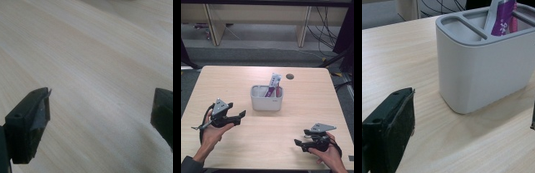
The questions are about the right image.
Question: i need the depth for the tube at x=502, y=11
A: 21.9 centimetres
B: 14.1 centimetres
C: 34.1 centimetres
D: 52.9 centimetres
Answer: A

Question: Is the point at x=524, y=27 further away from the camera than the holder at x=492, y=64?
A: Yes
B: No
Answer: A

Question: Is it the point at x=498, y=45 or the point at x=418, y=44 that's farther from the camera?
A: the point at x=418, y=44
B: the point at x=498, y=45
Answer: A

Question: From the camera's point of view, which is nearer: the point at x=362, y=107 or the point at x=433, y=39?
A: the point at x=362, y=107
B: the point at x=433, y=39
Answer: A

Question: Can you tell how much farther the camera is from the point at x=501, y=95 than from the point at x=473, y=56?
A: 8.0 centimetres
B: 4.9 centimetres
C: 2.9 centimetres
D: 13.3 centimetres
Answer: A

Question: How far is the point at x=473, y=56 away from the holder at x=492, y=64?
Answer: 3.0 centimetres.

